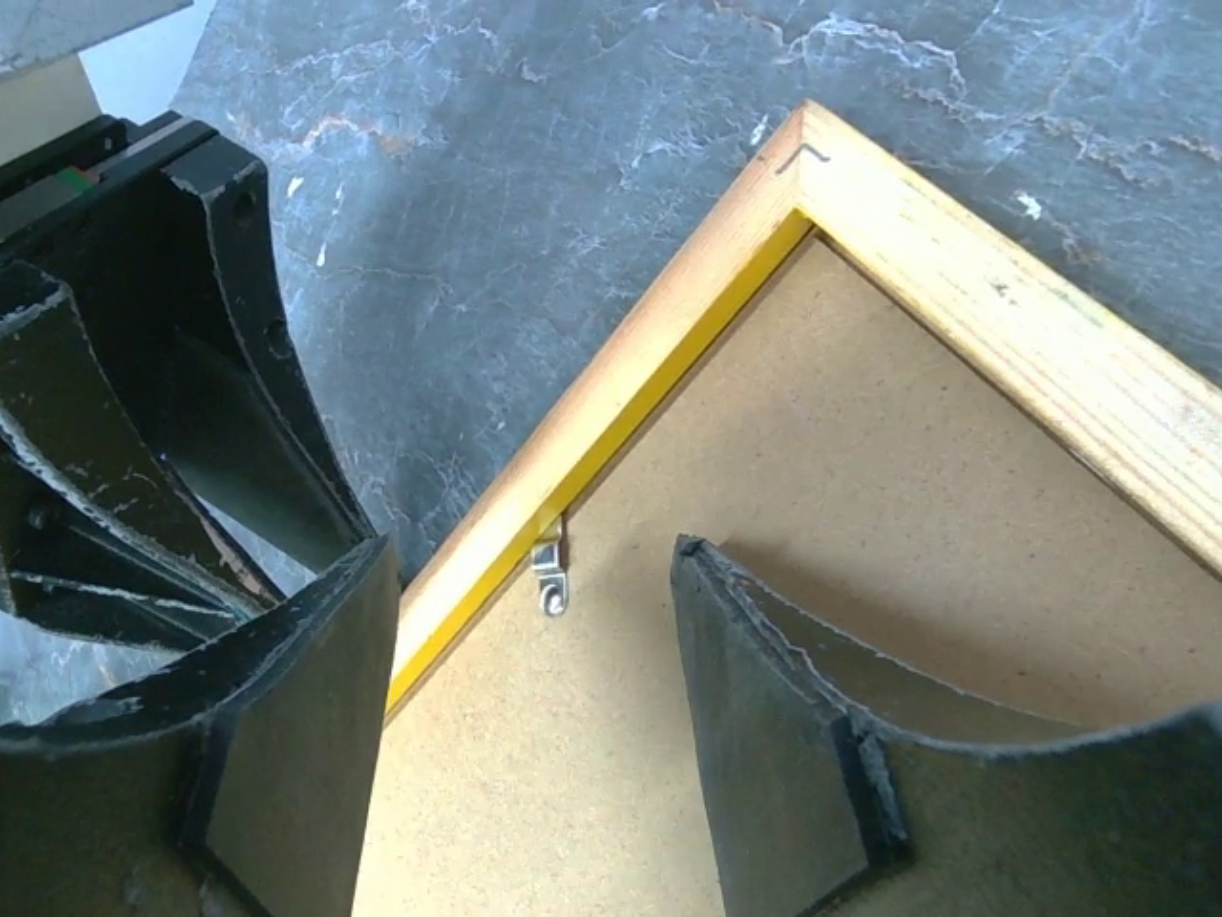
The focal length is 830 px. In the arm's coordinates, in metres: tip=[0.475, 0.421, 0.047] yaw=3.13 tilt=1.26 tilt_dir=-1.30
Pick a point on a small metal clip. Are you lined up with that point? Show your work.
Small metal clip: at (552, 574)
Spot straight below the gripper: (622, 569)
Gap right in the picture ≈ -0.018 m
Gap up in the picture ≈ 0.001 m
Picture right, in the arm's axes = (cos(yaw), sin(yaw)) = (cos(3.13), sin(3.13)) = (-1.000, 0.012)
Picture up, in the arm's axes = (-sin(yaw), cos(yaw)) = (-0.012, -1.000)
Move = gap right · picture right + gap up · picture up = -0.018 · (-1.000, 0.012) + 0.001 · (-0.012, -1.000) = (0.018, -0.001) m
Goal = tip + move = (0.475, 0.421) + (0.018, -0.001) = (0.493, 0.420) m
Distance to move = √(0.018² + (-0.001)²) = 0.018 m
Lined up (within 0.02 m)? 0.018 < 0.02, so yes
